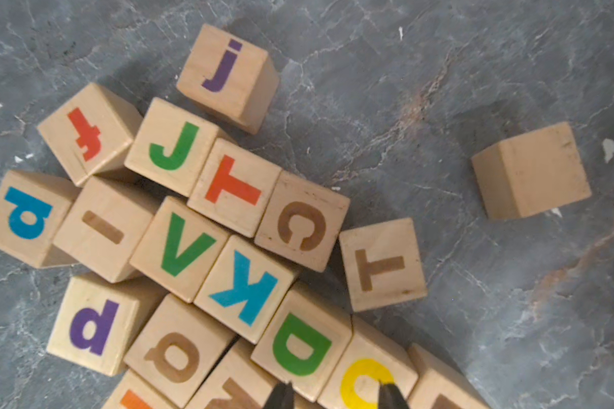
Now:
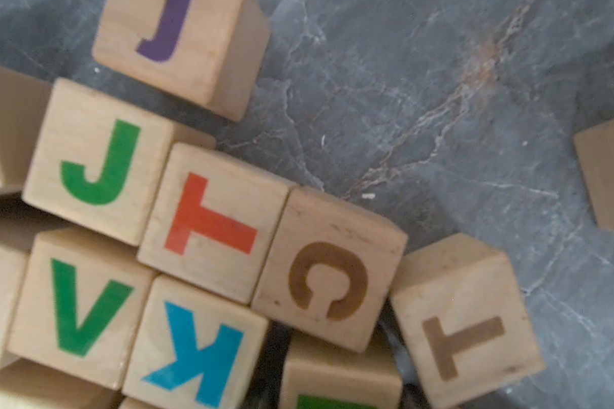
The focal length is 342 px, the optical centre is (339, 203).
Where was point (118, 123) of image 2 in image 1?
[186, 124]
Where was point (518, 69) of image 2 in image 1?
[436, 113]
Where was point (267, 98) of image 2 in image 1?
[274, 121]
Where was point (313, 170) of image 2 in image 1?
[300, 169]
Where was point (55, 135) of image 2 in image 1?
[149, 128]
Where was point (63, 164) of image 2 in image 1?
[151, 145]
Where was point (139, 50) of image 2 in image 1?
[203, 85]
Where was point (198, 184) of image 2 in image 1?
[229, 162]
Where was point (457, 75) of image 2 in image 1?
[397, 115]
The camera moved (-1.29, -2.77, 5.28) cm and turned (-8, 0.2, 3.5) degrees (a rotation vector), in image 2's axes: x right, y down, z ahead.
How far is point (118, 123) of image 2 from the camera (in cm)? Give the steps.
In image 1: (186, 124)
Lens distortion: small
Without the rotation = (186, 124) rotated by (8, -0.2, -3.5) degrees = (172, 82)
Shift in x = 172 - 118 = 54 px
Pixels from centre = 172 - 339 = -167 px
Depth = (focal length * move right - pixels from centre * move ahead) / shift = (342 * (-1.29) - (-167) * 5.28) / 54 = (-441.18 - (-881.76)) / 54 = 440.58 / 54 = 8.2 cm
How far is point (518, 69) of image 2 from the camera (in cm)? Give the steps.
In image 1: (436, 113)
Lens distortion: small, but non-square pixels can throw off triangulation
Estimated depth ~ 10.8 cm
